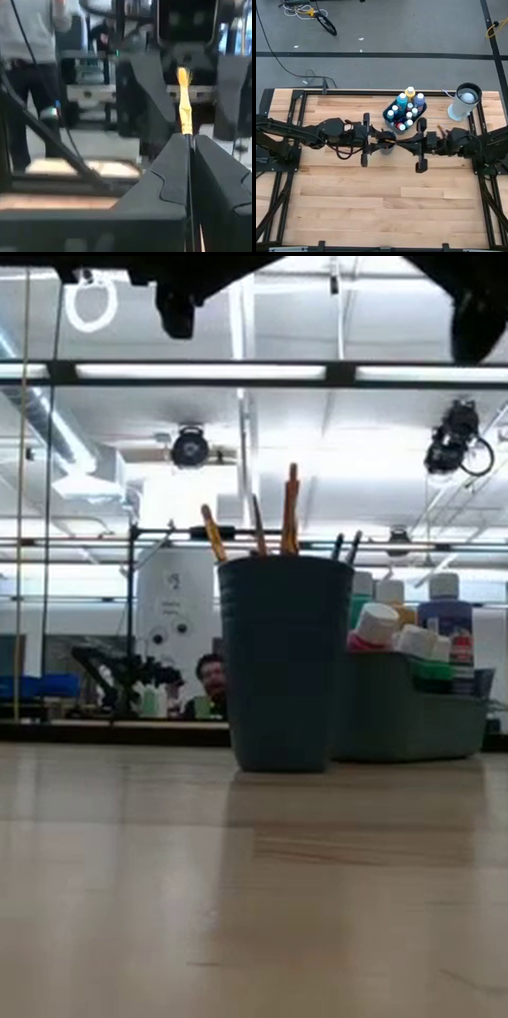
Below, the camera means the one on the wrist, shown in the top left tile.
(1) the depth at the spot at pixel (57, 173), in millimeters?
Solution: 709mm.
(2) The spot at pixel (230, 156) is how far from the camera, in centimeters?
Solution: 8.1cm.
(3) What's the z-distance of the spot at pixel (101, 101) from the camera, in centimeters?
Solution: 21.1cm.
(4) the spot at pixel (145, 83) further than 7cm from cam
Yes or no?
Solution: Yes.
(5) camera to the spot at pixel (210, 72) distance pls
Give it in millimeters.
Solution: 192mm.
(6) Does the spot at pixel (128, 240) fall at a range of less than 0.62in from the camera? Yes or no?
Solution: No.
